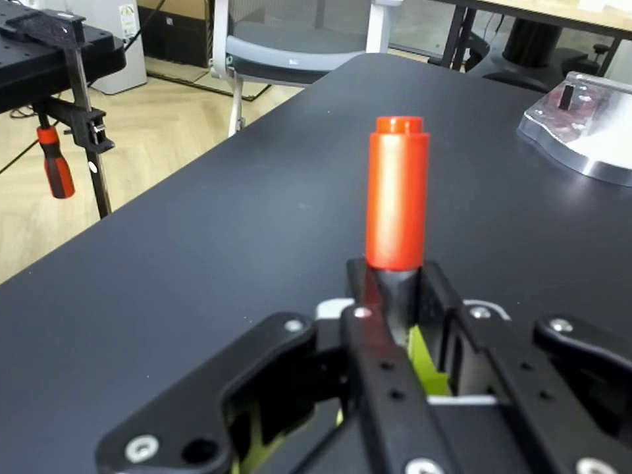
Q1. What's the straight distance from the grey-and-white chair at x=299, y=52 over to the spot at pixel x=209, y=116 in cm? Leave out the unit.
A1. 87.8

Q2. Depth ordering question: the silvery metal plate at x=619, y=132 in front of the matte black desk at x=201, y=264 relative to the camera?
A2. no

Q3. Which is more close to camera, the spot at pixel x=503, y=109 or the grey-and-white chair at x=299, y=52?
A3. spot at pixel x=503, y=109

